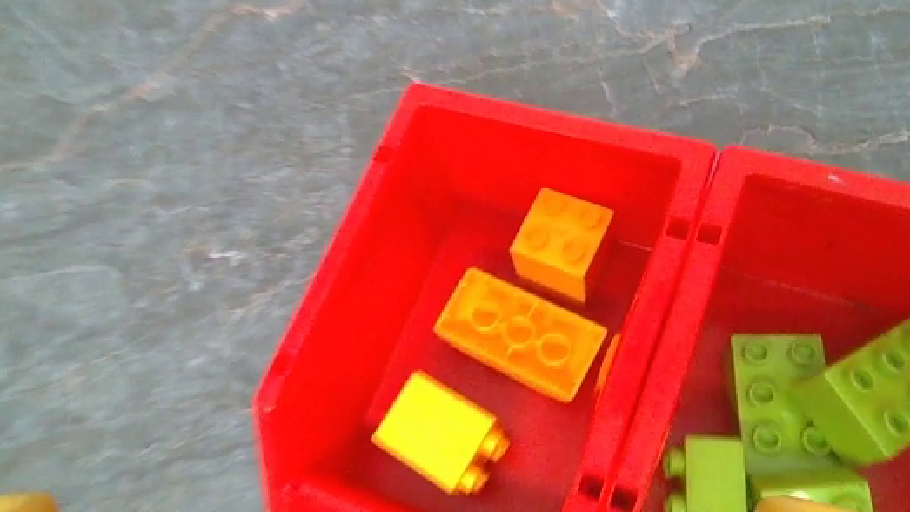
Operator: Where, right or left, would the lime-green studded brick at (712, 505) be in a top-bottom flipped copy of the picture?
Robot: right
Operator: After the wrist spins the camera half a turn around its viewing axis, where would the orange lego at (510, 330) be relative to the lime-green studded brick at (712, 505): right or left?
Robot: right
